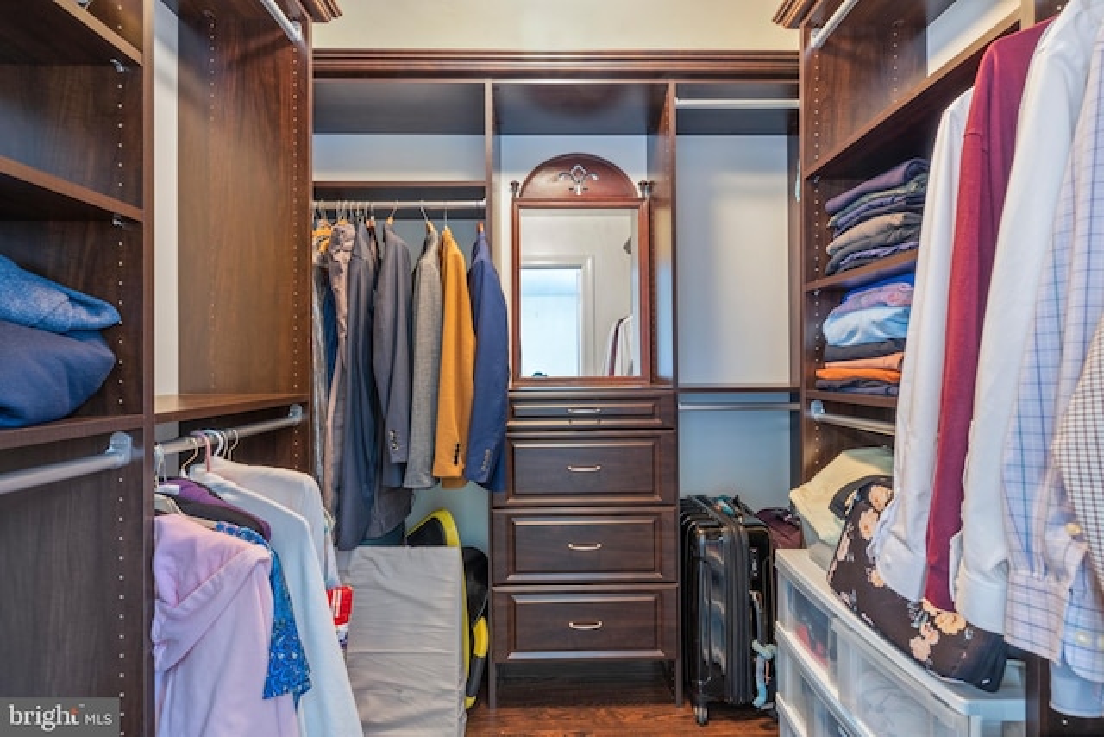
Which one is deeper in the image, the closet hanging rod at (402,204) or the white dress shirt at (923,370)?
The closet hanging rod, I'd say.
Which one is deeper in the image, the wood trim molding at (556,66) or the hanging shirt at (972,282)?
The wood trim molding, I'd say.
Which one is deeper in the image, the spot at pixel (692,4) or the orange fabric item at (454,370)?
The spot at pixel (692,4), I'd say.
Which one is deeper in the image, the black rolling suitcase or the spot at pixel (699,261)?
The spot at pixel (699,261), I'd say.
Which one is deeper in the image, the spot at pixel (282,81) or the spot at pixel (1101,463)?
The spot at pixel (282,81), I'd say.
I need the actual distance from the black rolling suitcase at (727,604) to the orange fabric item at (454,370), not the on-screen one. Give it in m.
It's about 1.05 meters.
